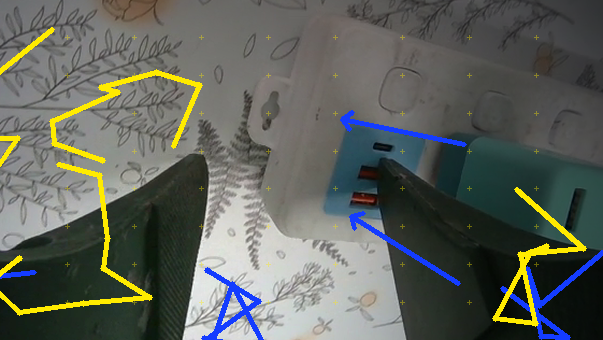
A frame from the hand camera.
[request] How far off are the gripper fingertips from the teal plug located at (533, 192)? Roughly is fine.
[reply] About 75 millimeters
